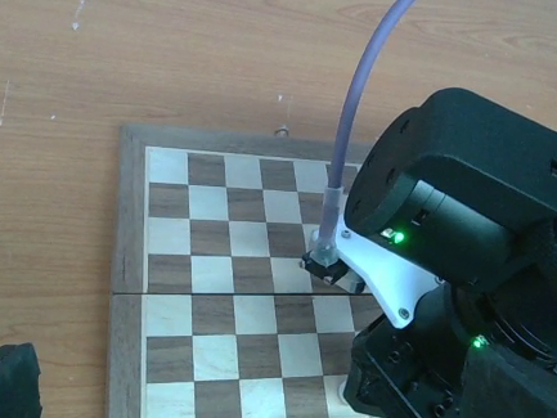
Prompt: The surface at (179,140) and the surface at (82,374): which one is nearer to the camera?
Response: The surface at (82,374).

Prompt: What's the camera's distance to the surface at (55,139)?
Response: Around 399 millimetres.

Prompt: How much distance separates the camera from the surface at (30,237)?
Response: Approximately 358 millimetres.

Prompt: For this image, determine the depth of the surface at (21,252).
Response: I'd say 350 millimetres.

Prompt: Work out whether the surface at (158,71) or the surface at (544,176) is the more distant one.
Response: Looks like the surface at (158,71).

